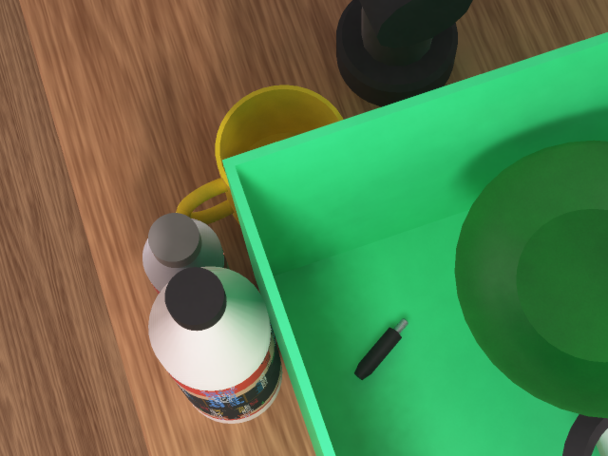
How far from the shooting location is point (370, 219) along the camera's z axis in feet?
2.49

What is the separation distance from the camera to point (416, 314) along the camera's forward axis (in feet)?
2.60

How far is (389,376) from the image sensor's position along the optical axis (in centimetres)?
78.0

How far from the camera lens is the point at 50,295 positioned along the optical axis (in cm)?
148.5

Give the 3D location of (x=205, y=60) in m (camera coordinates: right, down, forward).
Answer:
(-0.072, -0.122, 0.859)

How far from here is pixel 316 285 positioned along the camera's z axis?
2.629 ft

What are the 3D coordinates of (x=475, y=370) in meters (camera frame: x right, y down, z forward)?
(0.113, 0.094, 0.780)

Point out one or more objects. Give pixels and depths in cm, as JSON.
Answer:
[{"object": "plug", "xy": [380, 351], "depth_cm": 77.5}]

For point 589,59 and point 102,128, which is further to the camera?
point 102,128

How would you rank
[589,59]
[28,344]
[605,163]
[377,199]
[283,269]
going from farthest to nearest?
[28,344]
[283,269]
[377,199]
[605,163]
[589,59]

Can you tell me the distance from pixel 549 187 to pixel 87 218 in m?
0.33

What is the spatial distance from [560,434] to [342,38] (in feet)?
1.00

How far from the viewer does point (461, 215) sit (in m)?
0.81

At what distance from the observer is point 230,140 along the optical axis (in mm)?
787

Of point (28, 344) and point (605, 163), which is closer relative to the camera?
point (605, 163)

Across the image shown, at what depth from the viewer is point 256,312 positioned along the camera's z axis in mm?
641

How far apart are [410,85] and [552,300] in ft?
0.72

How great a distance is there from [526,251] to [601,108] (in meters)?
0.11
